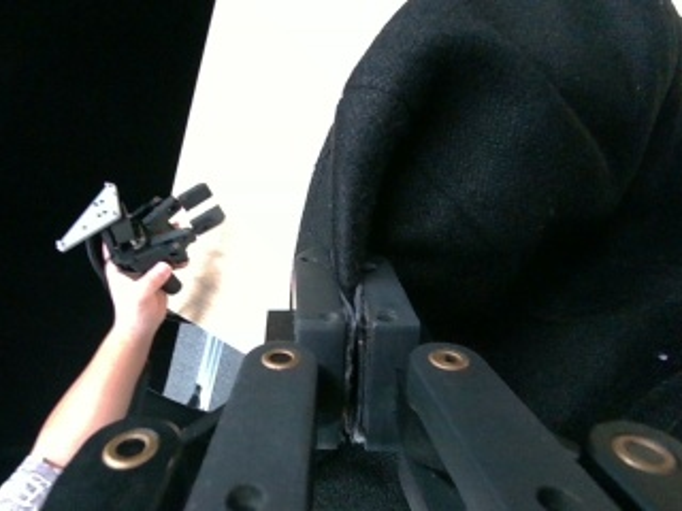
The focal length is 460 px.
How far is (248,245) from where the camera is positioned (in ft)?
1.919

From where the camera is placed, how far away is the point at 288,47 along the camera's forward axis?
58.8 cm

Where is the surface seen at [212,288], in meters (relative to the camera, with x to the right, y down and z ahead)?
(-0.179, 0.046, 0.627)

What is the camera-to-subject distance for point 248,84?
64.0 centimetres

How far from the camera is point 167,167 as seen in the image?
4.636 feet

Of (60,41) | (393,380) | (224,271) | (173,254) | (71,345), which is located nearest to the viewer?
(393,380)

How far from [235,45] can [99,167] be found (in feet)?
2.663

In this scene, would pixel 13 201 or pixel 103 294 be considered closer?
pixel 13 201

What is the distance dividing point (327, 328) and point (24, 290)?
1452 mm

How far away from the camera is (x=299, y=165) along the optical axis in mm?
540

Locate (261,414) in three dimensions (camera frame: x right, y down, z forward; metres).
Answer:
(-0.011, 0.021, 0.060)

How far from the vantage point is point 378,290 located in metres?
0.092

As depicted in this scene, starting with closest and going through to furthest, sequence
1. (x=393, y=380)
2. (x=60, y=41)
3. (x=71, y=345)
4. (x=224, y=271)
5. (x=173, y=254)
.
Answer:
(x=393, y=380), (x=173, y=254), (x=224, y=271), (x=60, y=41), (x=71, y=345)

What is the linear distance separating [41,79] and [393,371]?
4.620ft

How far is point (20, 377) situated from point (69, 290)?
0.962 feet

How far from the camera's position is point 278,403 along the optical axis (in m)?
0.062

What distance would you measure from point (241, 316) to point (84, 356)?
1.086 meters

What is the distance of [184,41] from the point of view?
1.360m

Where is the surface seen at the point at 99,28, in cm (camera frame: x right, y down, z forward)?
(-66.1, -62.2, 120.2)

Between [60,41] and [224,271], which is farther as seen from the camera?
[60,41]

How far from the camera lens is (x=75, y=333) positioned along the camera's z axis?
53.08 inches

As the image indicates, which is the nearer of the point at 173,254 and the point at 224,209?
the point at 173,254

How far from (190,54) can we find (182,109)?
16.8 centimetres
